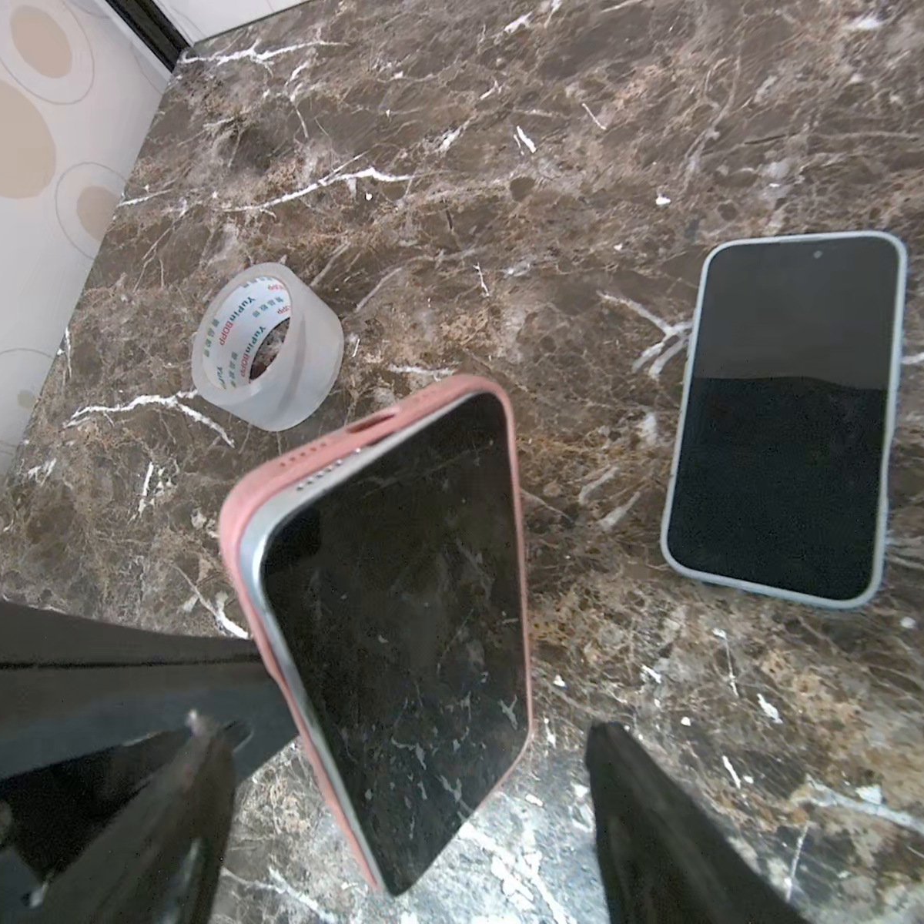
**How much is the width of the tape roll seen at x=265, y=299 (centimeters)?**
10.4 centimeters

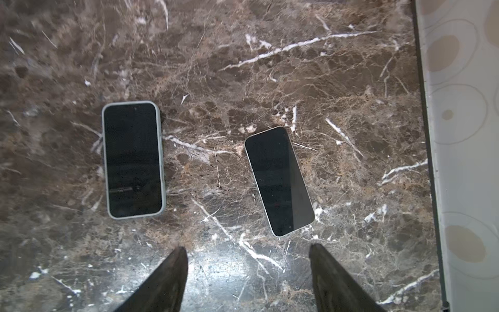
**How much is the width of the phone seen at x=281, y=186 (centimeters)?**
6.9 centimeters

